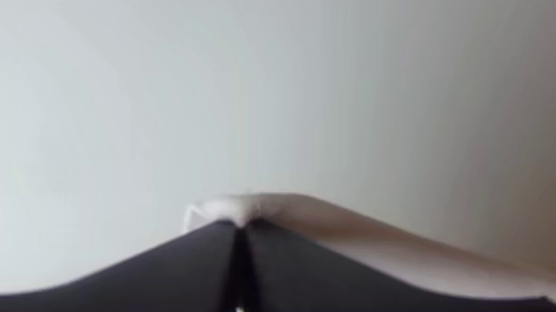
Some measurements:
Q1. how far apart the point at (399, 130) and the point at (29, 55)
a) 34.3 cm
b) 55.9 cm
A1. b

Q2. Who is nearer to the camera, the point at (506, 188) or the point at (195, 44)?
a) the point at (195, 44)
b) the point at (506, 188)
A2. a

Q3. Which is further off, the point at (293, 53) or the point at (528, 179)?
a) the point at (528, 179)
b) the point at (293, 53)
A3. a

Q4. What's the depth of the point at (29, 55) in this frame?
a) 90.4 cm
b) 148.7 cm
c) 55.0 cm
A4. c

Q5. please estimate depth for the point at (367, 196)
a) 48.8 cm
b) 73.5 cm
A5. b

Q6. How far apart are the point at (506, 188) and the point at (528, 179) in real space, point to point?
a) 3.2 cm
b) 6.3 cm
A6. b

